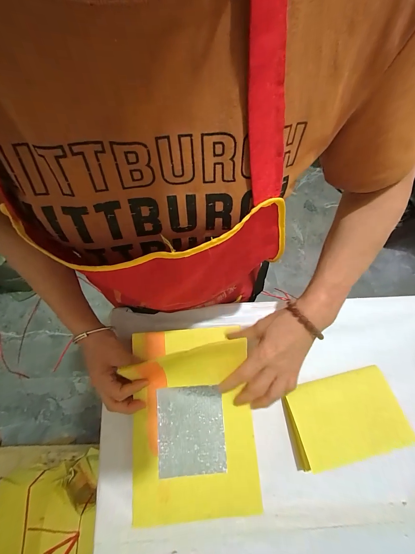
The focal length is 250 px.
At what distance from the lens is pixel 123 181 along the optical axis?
0.530 feet

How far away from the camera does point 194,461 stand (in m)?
0.32

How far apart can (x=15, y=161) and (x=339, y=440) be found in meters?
0.47

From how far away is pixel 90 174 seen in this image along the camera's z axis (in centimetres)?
15.6

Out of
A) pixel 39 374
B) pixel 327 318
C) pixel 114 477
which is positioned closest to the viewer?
pixel 327 318

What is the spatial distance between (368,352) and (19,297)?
1.57m

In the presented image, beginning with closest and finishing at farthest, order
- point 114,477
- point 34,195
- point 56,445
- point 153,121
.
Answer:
point 153,121, point 34,195, point 114,477, point 56,445

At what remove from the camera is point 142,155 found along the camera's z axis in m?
0.15

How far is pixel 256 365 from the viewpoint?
308 mm

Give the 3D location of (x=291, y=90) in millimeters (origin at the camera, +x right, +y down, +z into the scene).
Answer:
(50, -110, 145)

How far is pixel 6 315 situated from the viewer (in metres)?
1.30

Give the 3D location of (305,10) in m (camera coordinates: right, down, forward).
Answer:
(0.048, -0.132, 0.122)

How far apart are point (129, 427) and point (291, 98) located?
45.3 centimetres

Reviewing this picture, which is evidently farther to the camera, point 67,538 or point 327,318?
point 67,538

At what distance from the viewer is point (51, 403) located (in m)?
1.18

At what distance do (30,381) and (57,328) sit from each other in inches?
10.47

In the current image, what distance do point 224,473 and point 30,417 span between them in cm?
125.5

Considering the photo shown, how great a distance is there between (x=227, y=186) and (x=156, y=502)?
1.209ft

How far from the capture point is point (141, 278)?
21.5cm

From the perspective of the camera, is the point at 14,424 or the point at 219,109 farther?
the point at 14,424

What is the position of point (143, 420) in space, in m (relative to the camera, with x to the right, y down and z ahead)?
(-0.085, 0.191, 0.330)

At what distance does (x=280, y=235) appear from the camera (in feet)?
0.77
